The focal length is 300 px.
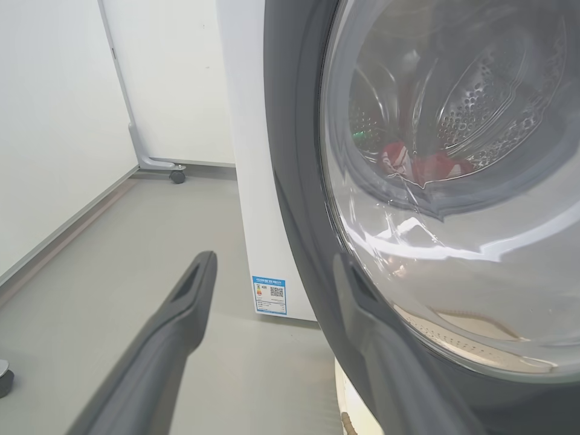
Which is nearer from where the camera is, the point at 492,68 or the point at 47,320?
the point at 492,68

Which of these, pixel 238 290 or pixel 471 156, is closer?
pixel 471 156

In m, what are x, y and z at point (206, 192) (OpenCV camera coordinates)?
(-0.297, -0.088, 1.041)

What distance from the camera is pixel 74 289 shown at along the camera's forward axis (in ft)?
2.296

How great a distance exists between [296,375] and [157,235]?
1.864 ft

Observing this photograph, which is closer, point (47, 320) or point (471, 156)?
point (471, 156)

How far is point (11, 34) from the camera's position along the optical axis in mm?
586

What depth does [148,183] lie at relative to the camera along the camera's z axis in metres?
1.113

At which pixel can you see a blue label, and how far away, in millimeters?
[269,295], 574 millimeters

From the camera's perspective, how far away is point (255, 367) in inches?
21.52

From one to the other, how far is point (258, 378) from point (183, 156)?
0.820 meters

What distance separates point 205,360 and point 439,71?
603 millimetres

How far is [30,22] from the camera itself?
61.9cm

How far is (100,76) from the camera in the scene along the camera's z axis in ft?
2.777

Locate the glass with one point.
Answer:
[420, 167]

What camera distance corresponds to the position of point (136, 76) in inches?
35.69

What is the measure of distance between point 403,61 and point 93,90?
2.894 ft

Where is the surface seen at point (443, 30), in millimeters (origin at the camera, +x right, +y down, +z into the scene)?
(179, -217, 335)

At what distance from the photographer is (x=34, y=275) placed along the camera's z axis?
0.741 m
